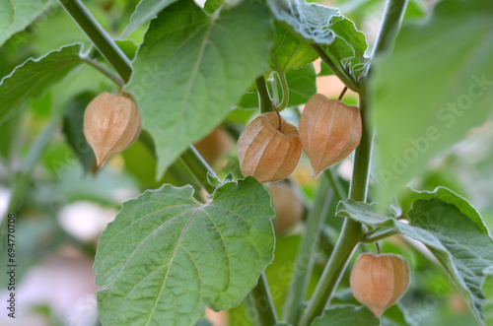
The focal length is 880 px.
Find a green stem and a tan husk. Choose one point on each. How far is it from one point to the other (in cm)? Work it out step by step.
Green stem: at (283, 85), depth ≈ 45.5 cm
Tan husk: at (328, 131), depth ≈ 42.9 cm
Offset across the image ≈ 3.3 cm
Depth offset = 45.5 - 42.9 = 2.6 cm
Distance = √(offset across the image² + depth offset²) = √(3.3² + 2.6²) = 4.2 cm
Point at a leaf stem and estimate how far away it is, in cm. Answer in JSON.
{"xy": [335, 68], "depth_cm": 43.5}
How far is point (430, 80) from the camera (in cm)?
33.4
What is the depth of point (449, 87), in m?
0.336
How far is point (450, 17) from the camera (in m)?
0.351
